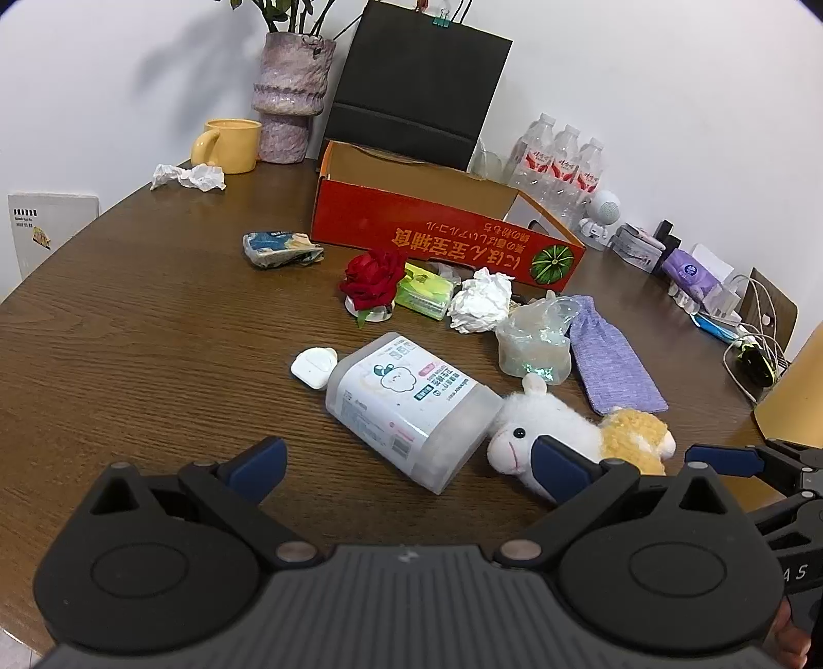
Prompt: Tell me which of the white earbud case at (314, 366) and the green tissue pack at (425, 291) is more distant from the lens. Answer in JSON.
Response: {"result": "green tissue pack"}

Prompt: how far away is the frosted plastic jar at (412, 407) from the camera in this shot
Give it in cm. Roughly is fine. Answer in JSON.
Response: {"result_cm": 19}

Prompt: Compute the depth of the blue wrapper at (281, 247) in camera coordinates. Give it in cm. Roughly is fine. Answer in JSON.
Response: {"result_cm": 32}

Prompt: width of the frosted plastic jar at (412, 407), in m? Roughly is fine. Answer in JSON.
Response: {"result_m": 0.08}

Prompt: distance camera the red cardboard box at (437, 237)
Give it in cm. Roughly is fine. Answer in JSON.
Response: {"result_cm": 40}

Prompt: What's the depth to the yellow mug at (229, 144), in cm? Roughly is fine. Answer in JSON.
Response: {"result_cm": 47}

